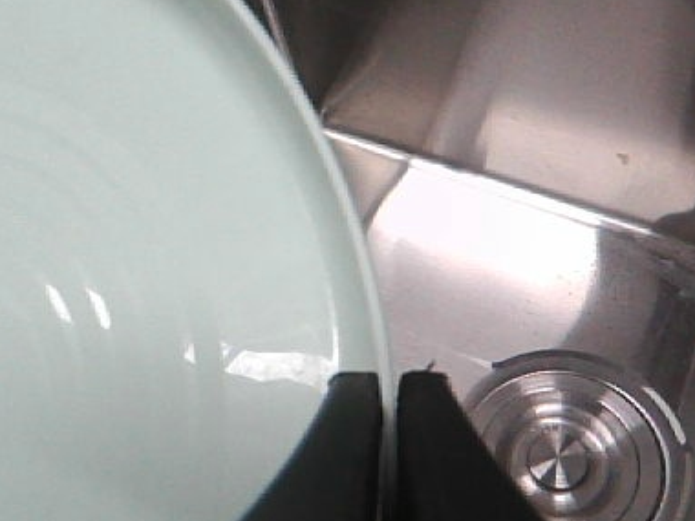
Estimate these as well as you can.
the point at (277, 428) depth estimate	5.9 inches
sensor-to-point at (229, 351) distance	6.1 inches
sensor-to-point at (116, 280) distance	6.3 inches
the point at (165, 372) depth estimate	6.1 inches
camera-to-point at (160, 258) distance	6.3 inches
